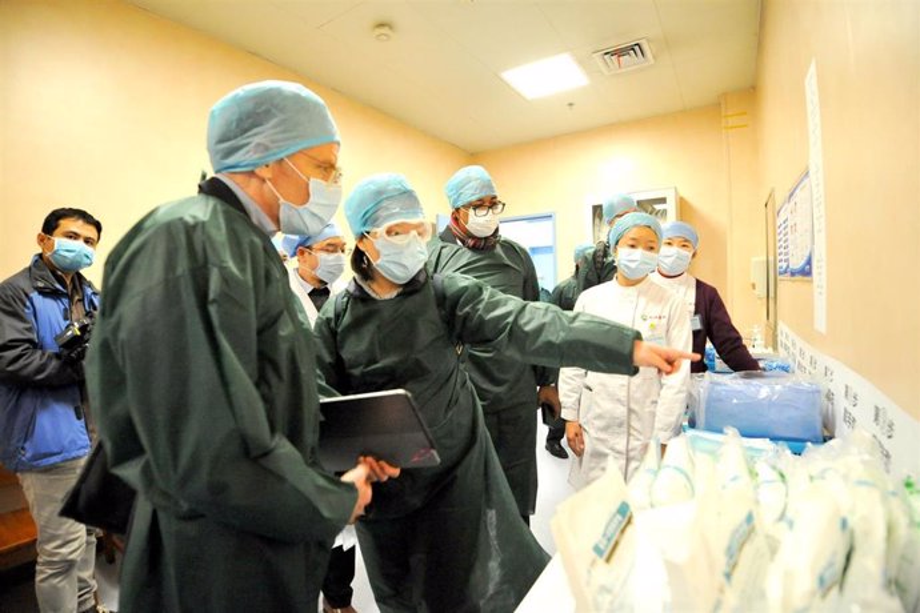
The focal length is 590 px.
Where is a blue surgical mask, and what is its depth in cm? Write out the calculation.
Position in the image: (310, 208)
Endpoints: (280, 225), (340, 185)
Apparent size = sqrt((340 - 280)**2 + (225 - 185)**2) = 72 px
True size ~ 14.6 cm
Depth = focal length * true size / apparent size = 590 * 14.6 / 72 = 119.6 cm
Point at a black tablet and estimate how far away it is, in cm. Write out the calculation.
Position in the image: (375, 431)
Endpoints: (320, 427), (431, 437)
Apparent size = sqrt((431 - 320)**2 + (437 - 427)**2) = 111 px
True size ~ 22.5 cm
Depth = focal length * true size / apparent size = 590 * 22.5 / 111 = 119.6 cm
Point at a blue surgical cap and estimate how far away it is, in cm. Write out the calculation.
Position in the image: (266, 125)
Endpoints: (208, 139), (328, 109)
Apparent size = sqrt((328 - 208)**2 + (139 - 109)**2) = 124 px
True size ~ 23.5 cm
Depth = focal length * true size / apparent size = 590 * 23.5 / 124 = 111.8 cm
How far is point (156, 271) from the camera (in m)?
0.921
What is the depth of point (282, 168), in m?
1.141
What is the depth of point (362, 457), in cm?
121.5
